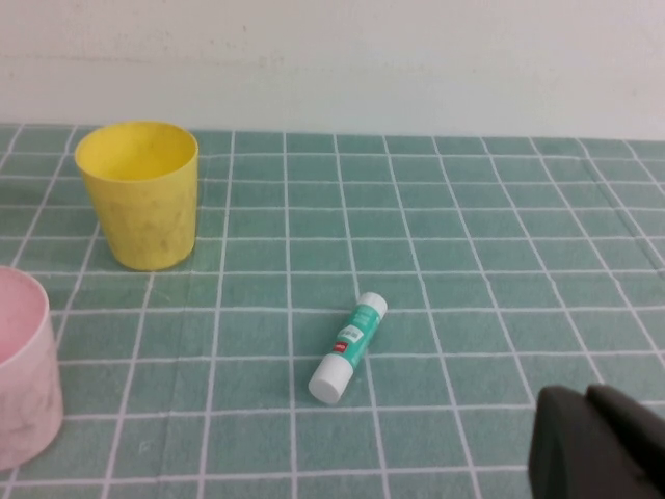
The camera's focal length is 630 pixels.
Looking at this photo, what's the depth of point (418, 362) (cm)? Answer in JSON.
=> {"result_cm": 41.9}
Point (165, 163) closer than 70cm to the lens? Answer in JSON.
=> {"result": true}
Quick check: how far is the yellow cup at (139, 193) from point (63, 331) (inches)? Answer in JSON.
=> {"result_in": 4.0}
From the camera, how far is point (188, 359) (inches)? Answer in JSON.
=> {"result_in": 15.5}
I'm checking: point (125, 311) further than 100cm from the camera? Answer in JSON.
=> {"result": false}
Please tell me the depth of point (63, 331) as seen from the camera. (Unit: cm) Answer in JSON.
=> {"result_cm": 40.6}
